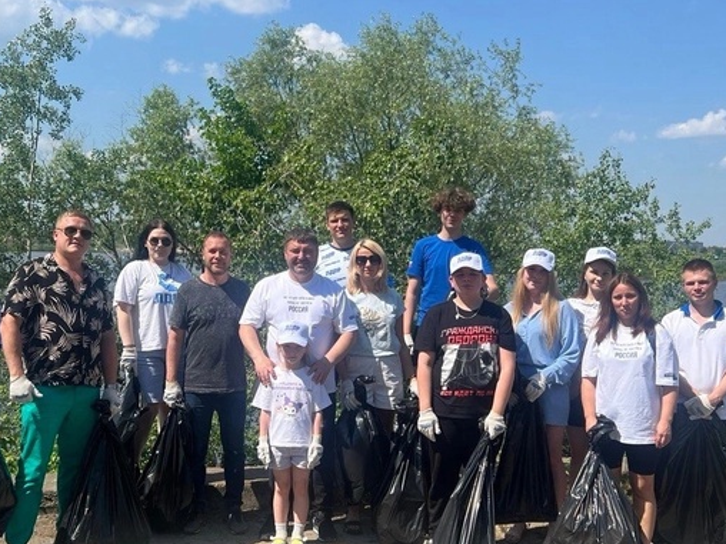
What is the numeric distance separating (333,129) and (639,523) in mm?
13657

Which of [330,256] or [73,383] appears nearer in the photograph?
[73,383]

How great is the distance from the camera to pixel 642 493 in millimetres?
4485

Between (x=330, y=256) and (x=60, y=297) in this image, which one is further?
(x=330, y=256)

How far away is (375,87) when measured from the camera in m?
18.0

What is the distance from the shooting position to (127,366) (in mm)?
4845

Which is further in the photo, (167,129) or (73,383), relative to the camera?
(167,129)

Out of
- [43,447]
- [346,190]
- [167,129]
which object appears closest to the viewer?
[43,447]

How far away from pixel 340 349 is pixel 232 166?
22.4ft

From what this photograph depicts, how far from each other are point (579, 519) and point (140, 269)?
2.79 metres

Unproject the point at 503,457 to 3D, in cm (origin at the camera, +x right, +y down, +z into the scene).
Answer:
(76, 101, 461)

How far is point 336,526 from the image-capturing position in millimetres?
4945

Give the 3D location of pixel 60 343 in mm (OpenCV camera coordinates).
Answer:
(-1525, 359, 4173)

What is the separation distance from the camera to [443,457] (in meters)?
4.54

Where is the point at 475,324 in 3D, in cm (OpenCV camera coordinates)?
(58, 28, 448)

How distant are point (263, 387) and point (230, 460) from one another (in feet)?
1.91

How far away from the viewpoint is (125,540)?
4.14 metres

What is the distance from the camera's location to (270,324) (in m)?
4.62

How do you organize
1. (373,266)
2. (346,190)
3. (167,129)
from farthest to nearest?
(167,129) > (346,190) > (373,266)

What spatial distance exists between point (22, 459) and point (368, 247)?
86.1 inches

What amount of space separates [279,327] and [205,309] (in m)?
0.46

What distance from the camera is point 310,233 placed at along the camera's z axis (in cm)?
478

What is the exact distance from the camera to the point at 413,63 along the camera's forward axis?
18645 mm
